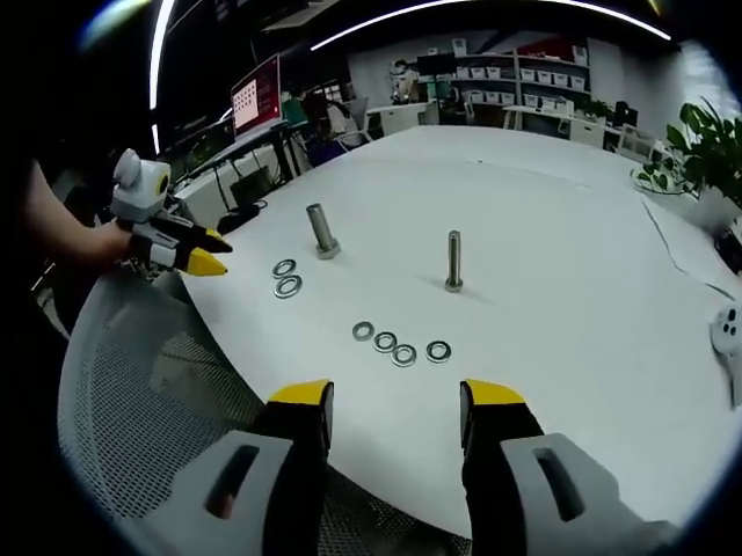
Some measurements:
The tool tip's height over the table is 4.5 cm.
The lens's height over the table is 17.2 cm.
